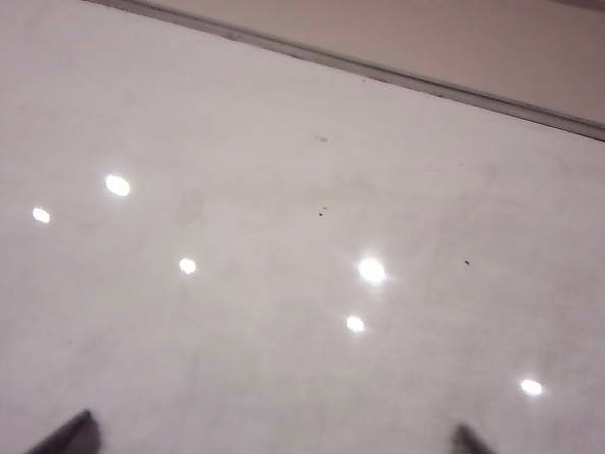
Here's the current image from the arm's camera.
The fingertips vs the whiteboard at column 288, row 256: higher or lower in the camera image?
The fingertips are lower in the camera image.
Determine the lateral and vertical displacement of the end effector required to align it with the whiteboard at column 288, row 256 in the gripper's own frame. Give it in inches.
Move the gripper 0.7 inches left and 4.9 inches down.
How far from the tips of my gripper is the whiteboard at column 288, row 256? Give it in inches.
It's 11.2 inches.
